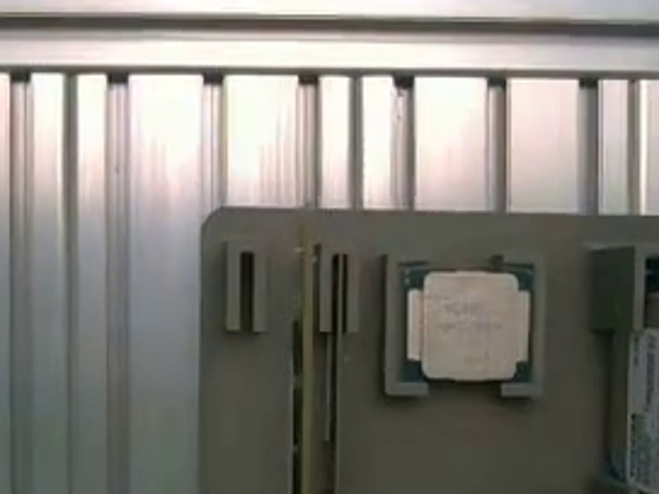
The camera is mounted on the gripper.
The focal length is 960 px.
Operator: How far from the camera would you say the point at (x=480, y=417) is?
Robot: The depth is 0.401 metres.
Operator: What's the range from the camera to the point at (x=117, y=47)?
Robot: It's about 0.396 metres away.
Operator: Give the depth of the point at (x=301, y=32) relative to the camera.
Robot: Approximately 0.408 metres.
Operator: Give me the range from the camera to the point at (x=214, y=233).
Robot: 0.392 metres, roughly.
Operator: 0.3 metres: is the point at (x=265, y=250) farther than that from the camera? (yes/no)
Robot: yes
